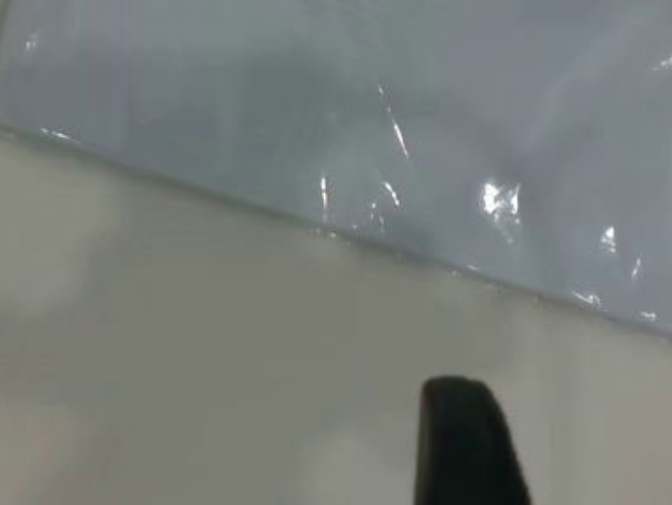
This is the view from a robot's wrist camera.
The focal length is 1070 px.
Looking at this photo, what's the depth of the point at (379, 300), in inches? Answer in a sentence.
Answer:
The range from the camera to the point at (379, 300) is 12.1in.
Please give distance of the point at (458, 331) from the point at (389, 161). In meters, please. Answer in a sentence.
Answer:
The distance of the point at (458, 331) from the point at (389, 161) is about 0.053m.
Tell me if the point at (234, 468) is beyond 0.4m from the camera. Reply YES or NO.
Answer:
NO.
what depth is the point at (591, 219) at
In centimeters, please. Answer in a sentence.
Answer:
The distance between the lens and the point at (591, 219) is 31.4cm.
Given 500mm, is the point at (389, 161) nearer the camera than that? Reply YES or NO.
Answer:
YES.
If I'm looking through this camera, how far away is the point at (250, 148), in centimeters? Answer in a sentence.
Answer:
The depth of the point at (250, 148) is 29.8cm.
